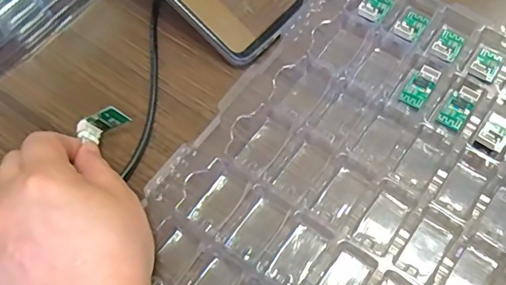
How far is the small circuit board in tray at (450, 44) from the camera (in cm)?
33.8
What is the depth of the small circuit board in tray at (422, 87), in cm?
32.4
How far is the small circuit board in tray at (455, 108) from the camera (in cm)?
32.0
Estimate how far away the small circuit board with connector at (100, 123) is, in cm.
29.9
